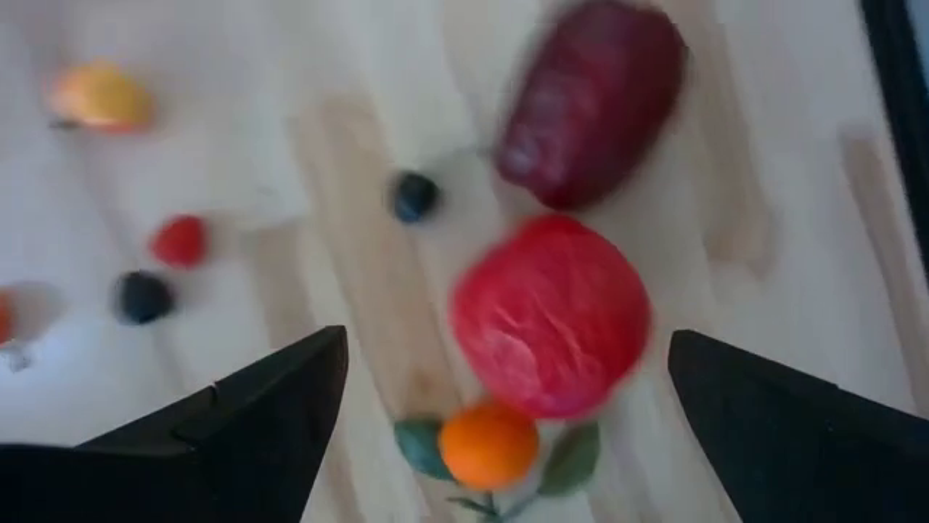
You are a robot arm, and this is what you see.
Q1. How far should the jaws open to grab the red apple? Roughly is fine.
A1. Approx. 72 mm.

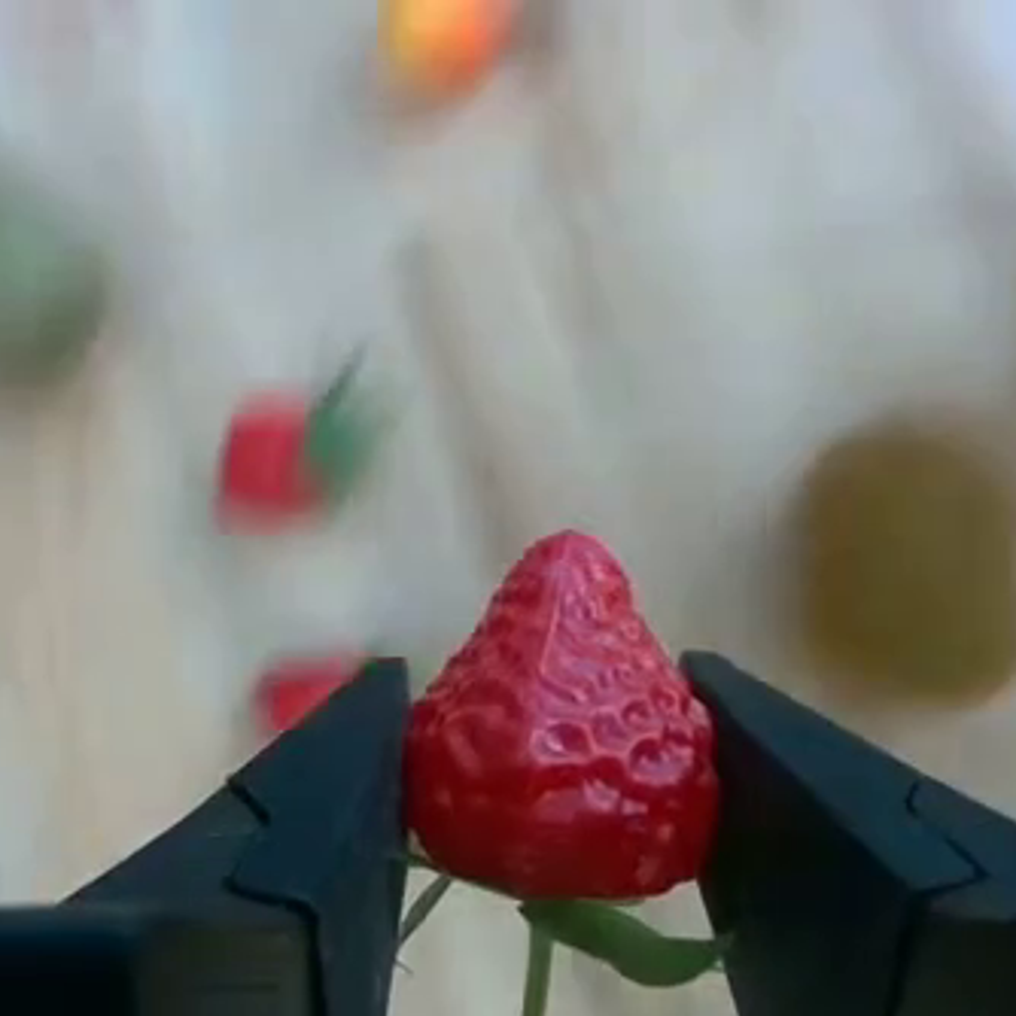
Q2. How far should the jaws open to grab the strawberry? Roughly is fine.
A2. Approx. 28 mm.

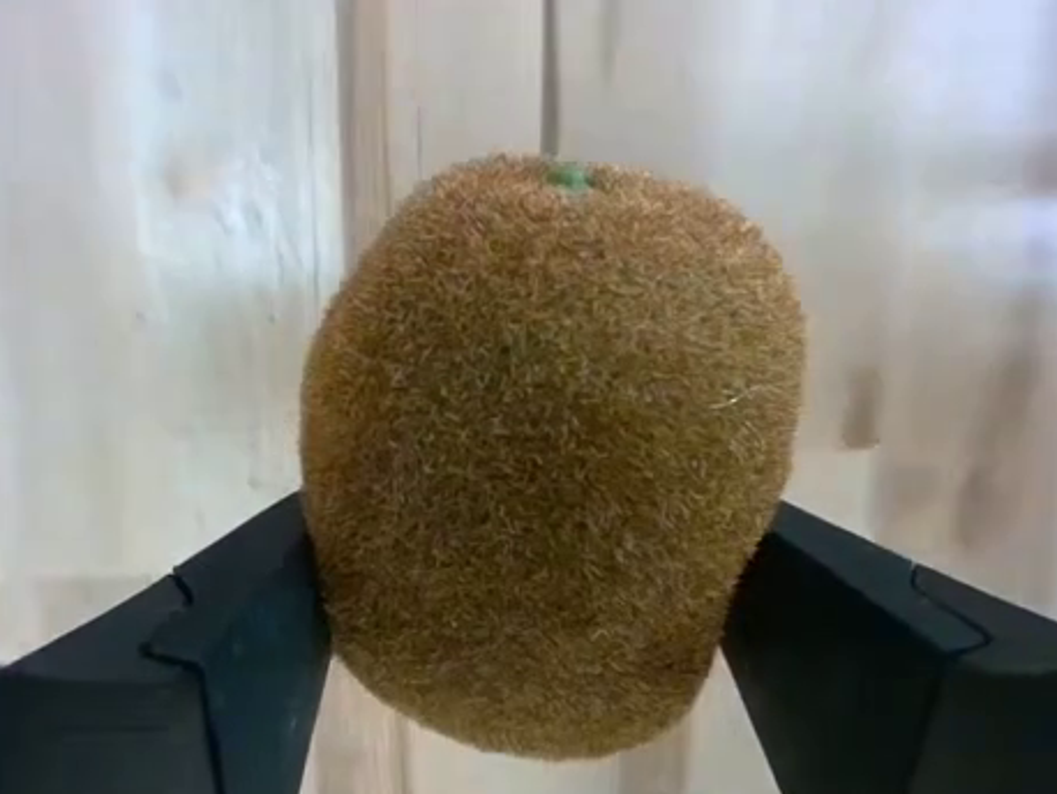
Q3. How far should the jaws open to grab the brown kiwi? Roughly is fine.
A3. Approx. 53 mm.

